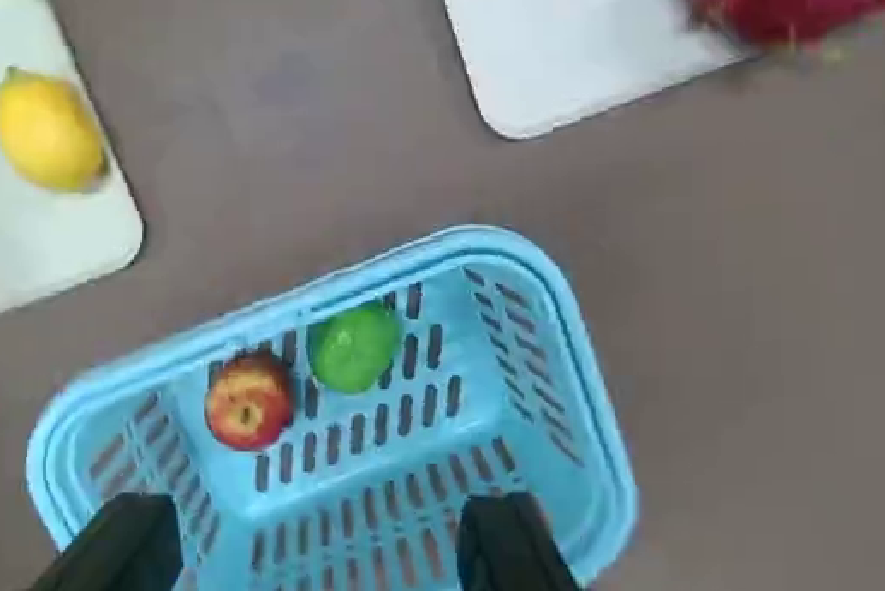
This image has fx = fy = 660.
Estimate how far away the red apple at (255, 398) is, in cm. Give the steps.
True size ≈ 6.9 cm
Endpoints: (208, 422), (292, 380)
Size in the image = √((292 − 208)² + (422 − 380)²) = 94 px
Distance = focal length × true size ÷ size in the image = 660 × 6.9 ÷ 94 = 48.4 cm
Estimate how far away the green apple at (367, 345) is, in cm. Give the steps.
True size ≈ 7.2 cm
Endpoints: (312, 369), (401, 331)
Size in the image = √((401 − 312)² + (369 − 331)²) = 97 px
Distance = focal length × true size ÷ size in the image = 660 × 7.2 ÷ 97 = 49.0 cm
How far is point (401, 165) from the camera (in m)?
0.515
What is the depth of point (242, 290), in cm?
52.9
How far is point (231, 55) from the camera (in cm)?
48.9
